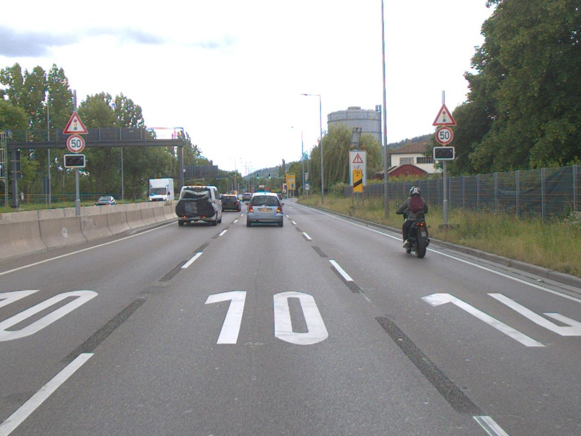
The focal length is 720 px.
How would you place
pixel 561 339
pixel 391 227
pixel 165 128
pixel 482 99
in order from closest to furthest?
pixel 561 339
pixel 391 227
pixel 482 99
pixel 165 128

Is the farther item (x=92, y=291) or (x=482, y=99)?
(x=482, y=99)

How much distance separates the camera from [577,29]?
3170 cm

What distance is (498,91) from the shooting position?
3337 cm

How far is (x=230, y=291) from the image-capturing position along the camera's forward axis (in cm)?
1131

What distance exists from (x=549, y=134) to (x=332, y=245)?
41.3 feet

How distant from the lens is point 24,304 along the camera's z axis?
993cm

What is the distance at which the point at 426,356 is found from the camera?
6920mm

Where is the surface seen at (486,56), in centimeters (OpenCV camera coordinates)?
(1285, -1009, 4674)

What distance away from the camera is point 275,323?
8558 mm

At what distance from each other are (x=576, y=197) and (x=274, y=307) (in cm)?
1436

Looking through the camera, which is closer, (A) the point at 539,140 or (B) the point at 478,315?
(B) the point at 478,315

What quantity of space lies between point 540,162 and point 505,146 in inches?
255

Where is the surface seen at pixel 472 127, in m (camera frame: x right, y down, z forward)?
(11.66, -5.56, 45.88)

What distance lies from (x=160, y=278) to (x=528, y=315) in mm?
6586

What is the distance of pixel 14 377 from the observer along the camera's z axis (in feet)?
19.7

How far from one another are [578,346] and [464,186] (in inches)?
1059

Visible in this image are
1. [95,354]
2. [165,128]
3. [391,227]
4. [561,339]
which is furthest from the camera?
[165,128]

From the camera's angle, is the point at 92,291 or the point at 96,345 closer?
the point at 96,345

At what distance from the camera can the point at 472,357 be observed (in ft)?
22.5

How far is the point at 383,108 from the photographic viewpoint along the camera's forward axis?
116 ft

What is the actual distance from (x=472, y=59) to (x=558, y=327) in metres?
41.1

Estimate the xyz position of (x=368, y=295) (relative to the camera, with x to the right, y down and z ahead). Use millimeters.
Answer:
(1205, 1130, 11068)
